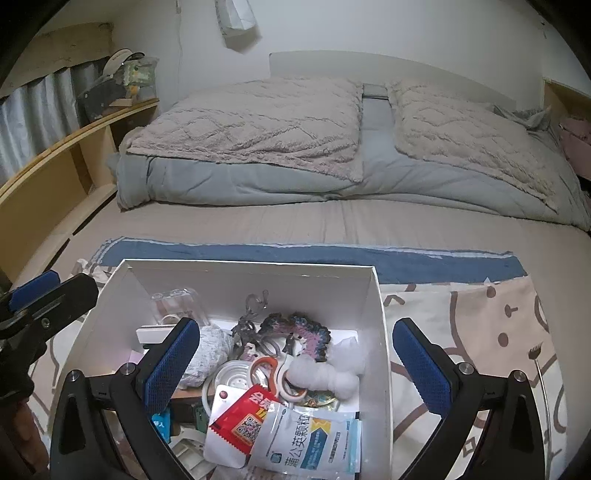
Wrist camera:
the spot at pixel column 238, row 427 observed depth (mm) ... 152
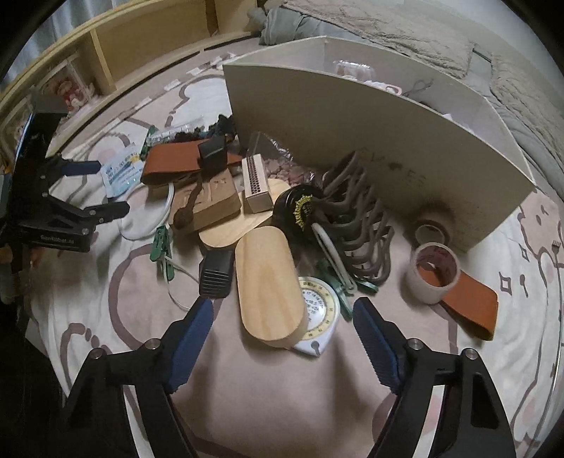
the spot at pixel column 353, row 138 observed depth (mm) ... 161
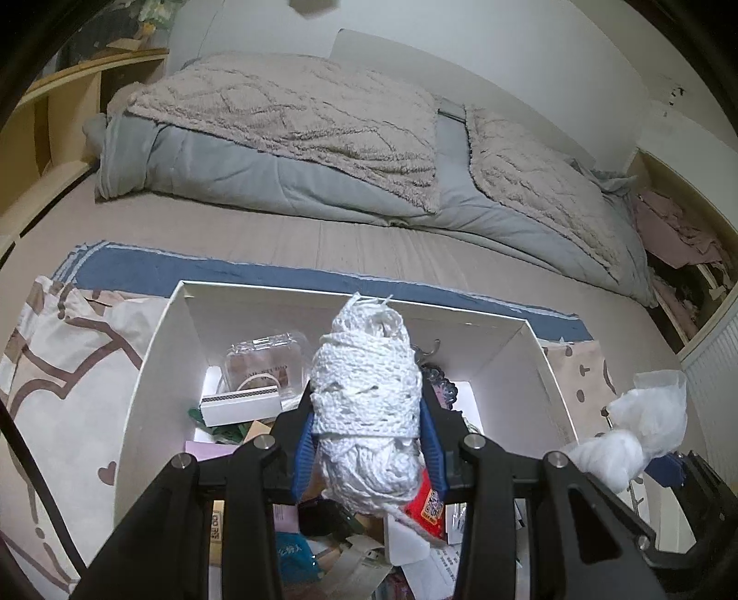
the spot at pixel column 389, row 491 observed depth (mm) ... 75
